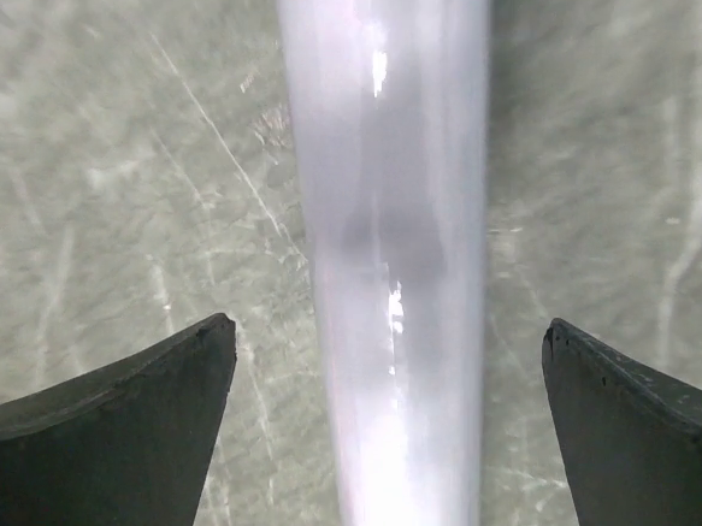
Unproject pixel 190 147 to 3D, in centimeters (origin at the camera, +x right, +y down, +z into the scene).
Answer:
(-6.5, -4.7, 22.2)

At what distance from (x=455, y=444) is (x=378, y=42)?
15.2cm

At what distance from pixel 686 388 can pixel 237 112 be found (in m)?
0.184

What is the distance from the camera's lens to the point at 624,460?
0.285 ft

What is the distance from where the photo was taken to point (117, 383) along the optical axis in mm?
97

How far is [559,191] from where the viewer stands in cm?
20.7

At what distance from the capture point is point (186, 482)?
0.120m

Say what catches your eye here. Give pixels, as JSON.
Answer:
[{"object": "white tube", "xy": [395, 261]}]

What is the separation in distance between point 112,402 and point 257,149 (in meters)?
0.144

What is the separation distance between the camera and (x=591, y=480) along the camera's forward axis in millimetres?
103

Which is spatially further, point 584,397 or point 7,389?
point 7,389

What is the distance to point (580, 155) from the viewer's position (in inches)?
7.90

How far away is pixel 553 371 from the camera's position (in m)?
0.132

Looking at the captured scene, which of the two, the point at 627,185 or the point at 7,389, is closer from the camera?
the point at 627,185

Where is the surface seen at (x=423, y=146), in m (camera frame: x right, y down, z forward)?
(0.022, -0.036, 0.158)

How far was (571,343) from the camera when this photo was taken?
0.117 m

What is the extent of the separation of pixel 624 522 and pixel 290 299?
0.579 ft

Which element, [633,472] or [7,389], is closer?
[633,472]
